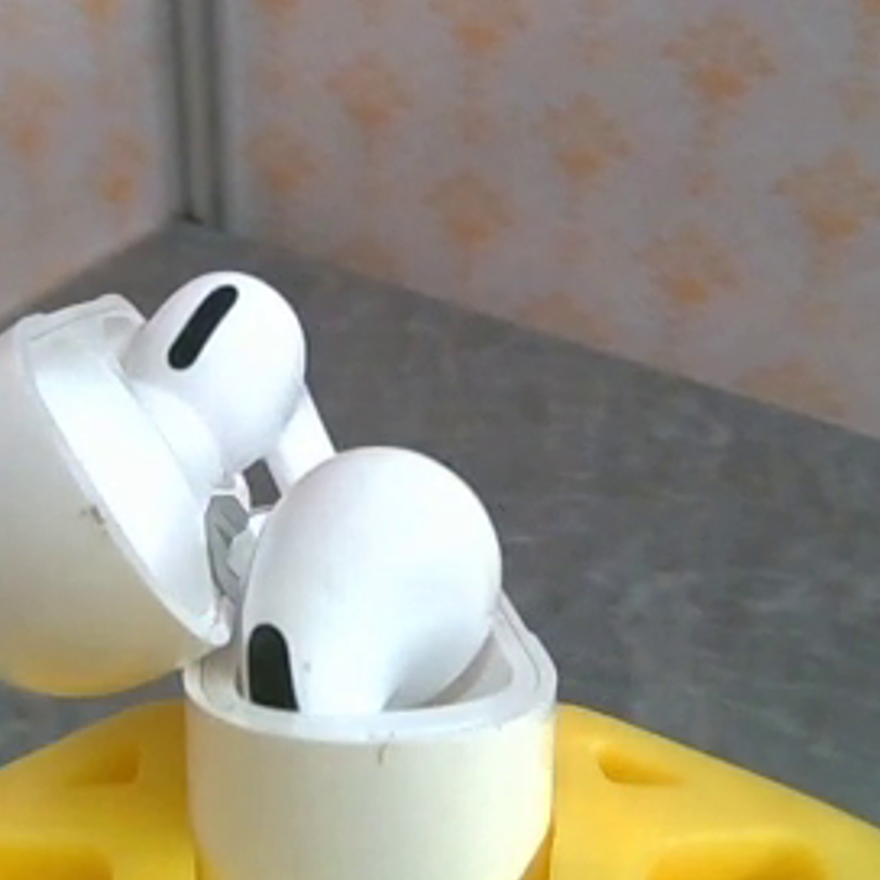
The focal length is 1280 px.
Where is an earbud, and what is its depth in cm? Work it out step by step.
Location: (373, 577)
Opposite edges: (247, 580), (499, 580)
Size in the image = 499 - 247 = 252 px
Physical size ≈ 1.5 cm
Distance = focal length * physical size / size in the image = 1280 * 1.5 / 252 = 7.6 cm
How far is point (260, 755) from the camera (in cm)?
6.4
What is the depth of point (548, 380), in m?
0.680
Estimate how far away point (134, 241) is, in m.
0.835
